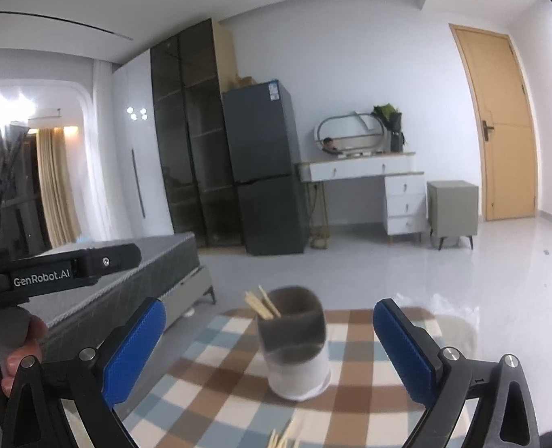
Question: Roughly how far is the holder at (294, 345) from the spot at (88, 143) in the actual scene (meters)? Answer in JSON.
Answer: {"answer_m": 3.13}

Question: Which of the spot at (218, 158) and the holder at (294, 345) is the camera farther from? Answer in JSON.
Answer: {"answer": "spot at (218, 158)"}

Question: I'd like the distance from the camera to the spot at (387, 29). In meters, please. Answer in JSON.
Answer: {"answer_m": 1.75}

Question: Quick one: the spot at (180, 167) or the spot at (192, 362), which is farther out from the camera? Answer in JSON.
Answer: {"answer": "spot at (180, 167)"}

Question: How much distance separates the camera from the spot at (88, 143) (meters)? Answer in JSON.
Answer: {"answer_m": 2.24}

Question: Calculate the distance from the spot at (180, 167) to the spot at (192, 362). In meters, please. Answer in JSON.
Answer: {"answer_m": 2.07}

Question: Straight-line distance, the spot at (387, 29) to the spot at (329, 157) (meters)? Answer in JSON.
Answer: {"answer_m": 1.55}

Question: Check whether the distance from the camera to the spot at (313, 115) exceeds 1.4 meters. Answer in JSON.
Answer: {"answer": true}

